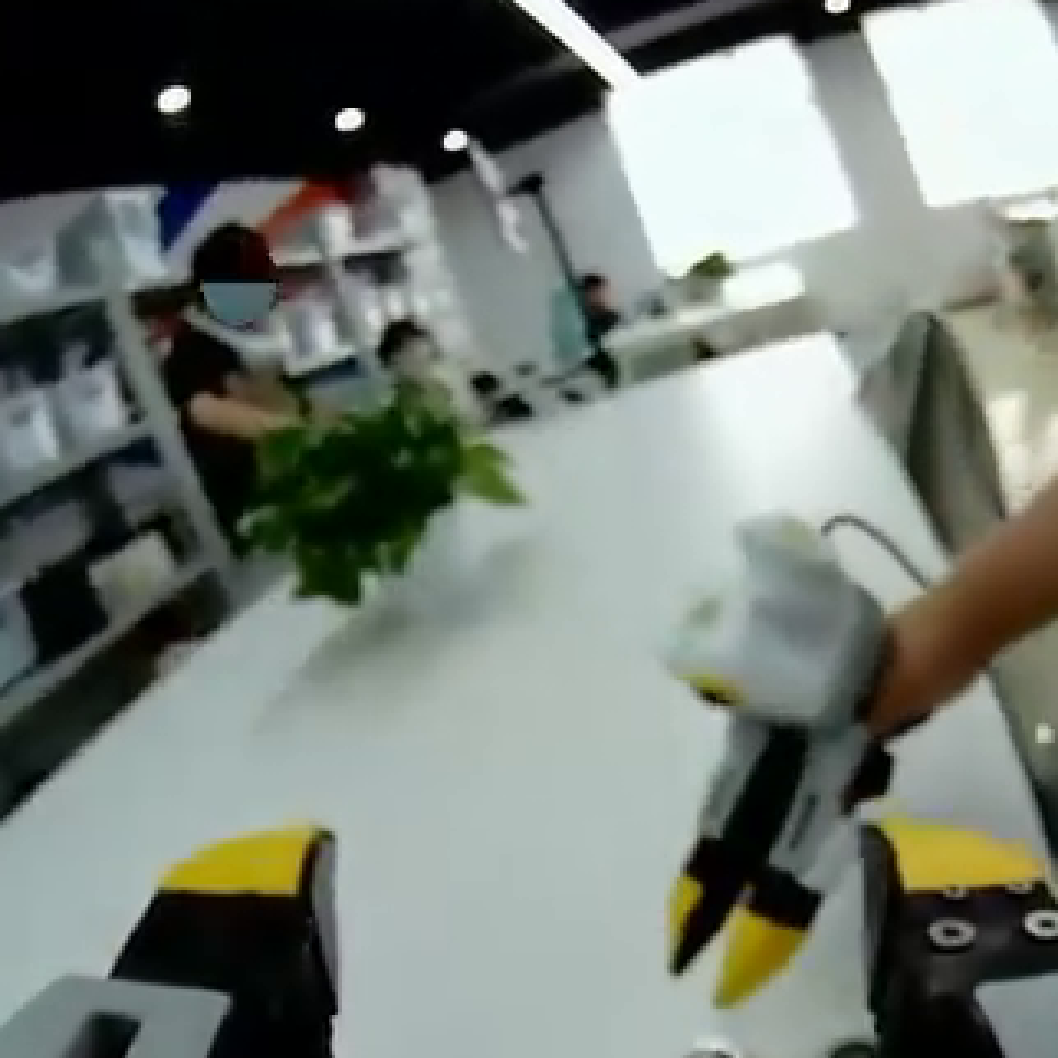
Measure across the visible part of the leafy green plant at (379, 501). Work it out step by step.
Actual size ~ 19.4 cm
Endpoints: (330, 421), (413, 556)
Apparent size = sqrt((413 - 330)**2 + (556 - 421)**2) = 158 px
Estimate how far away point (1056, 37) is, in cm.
347.6
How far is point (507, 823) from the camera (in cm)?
46.6
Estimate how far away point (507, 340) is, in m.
5.38
